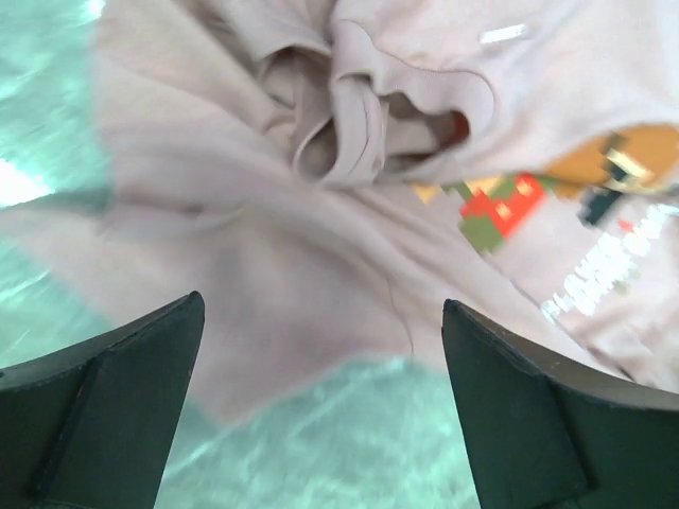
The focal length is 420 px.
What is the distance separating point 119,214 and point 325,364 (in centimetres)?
14.0

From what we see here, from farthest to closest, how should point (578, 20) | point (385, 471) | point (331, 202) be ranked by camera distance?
point (385, 471), point (578, 20), point (331, 202)

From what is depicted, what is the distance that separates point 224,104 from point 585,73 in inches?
8.76

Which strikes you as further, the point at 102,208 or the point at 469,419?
the point at 102,208

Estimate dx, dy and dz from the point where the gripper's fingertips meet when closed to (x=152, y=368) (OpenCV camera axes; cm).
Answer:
(-4.4, 1.2, -3.9)

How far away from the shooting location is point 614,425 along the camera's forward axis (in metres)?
0.06

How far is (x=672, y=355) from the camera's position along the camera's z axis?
0.38 metres

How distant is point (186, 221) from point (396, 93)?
125 mm

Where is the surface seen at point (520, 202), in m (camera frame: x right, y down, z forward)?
(0.118, -0.036, 0.268)

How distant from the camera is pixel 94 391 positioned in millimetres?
85

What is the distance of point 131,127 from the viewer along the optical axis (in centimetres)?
18.3

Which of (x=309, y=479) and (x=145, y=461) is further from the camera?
(x=309, y=479)

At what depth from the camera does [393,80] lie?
0.21 meters

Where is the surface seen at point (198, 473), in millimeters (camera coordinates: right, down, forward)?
(-82, 128, 244)

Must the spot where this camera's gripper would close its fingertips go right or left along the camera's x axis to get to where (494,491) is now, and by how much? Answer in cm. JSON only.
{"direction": "right", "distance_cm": 4.4}

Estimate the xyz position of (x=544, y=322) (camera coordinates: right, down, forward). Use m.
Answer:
(0.152, 0.048, 0.304)

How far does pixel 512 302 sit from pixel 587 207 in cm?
8.5

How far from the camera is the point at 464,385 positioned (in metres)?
0.12

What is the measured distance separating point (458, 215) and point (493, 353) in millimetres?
168

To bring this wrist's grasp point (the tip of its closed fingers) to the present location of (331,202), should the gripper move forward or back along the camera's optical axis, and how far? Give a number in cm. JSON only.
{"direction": "forward", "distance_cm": 7.5}

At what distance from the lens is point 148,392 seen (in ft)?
0.35

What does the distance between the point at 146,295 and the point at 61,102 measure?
93mm

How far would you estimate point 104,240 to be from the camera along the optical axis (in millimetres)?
192

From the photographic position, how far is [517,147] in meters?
0.26

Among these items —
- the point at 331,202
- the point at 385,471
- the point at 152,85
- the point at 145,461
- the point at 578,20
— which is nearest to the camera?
the point at 145,461

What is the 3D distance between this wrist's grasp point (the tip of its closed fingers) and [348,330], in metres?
0.10

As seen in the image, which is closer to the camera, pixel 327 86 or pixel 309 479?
pixel 327 86
